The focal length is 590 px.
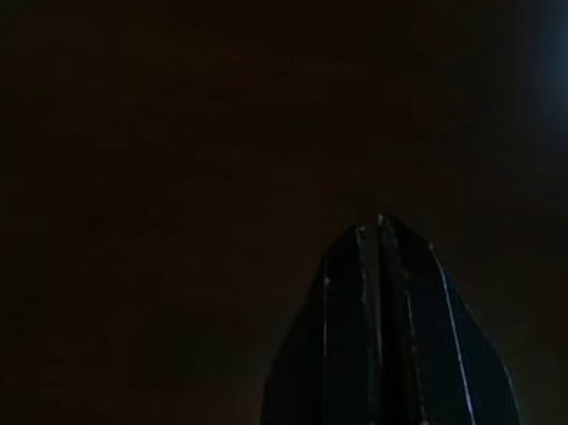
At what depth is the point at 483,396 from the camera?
0.071 m

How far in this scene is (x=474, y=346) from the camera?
0.078m

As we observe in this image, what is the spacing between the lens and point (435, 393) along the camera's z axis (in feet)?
0.223

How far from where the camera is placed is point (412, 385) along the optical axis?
0.224 ft
